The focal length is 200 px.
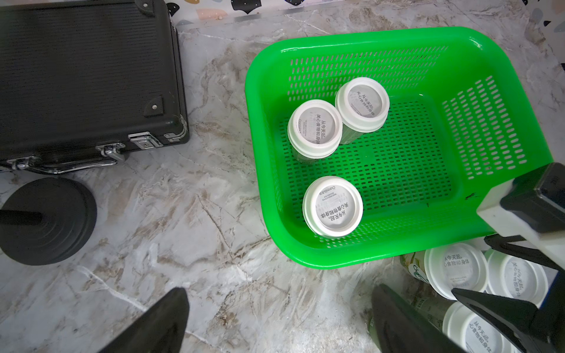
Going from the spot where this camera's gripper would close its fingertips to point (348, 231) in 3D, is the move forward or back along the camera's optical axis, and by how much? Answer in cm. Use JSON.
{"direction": "forward", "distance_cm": 13.2}

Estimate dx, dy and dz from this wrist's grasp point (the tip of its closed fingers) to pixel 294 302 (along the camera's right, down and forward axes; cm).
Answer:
(2.1, 10.8, 18.5)

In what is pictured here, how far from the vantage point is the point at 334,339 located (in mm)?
275

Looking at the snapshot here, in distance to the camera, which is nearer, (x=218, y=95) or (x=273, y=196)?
(x=273, y=196)

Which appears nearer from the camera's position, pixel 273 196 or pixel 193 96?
pixel 273 196

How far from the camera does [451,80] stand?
318mm

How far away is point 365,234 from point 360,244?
2.9cm

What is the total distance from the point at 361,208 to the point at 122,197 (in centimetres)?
33.2

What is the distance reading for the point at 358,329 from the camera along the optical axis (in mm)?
280

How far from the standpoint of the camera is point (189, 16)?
1.217 feet

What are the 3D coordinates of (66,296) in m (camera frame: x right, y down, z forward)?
(-0.280, 0.141, 0.260)

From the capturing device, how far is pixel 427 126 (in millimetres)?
350

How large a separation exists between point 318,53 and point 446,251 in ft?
0.92

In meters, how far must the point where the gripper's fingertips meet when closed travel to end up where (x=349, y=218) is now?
0.16

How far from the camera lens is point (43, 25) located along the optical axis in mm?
270

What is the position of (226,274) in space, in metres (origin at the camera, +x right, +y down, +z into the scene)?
(-0.075, 0.122, 0.281)

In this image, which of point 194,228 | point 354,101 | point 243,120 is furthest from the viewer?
point 243,120

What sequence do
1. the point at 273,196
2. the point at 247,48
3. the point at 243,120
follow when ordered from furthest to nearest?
the point at 247,48, the point at 243,120, the point at 273,196

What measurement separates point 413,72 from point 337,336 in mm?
392

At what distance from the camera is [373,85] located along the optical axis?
0.26 m

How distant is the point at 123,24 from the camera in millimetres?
283

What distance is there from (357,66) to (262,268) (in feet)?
1.01

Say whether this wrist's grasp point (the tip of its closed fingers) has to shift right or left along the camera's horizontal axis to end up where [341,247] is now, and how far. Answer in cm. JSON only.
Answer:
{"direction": "right", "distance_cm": 6.6}

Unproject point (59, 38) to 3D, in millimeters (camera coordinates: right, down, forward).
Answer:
(-298, -183, 269)

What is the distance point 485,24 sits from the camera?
0.42m

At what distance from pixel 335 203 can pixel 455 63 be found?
287mm

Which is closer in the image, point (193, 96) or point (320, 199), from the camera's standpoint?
point (320, 199)
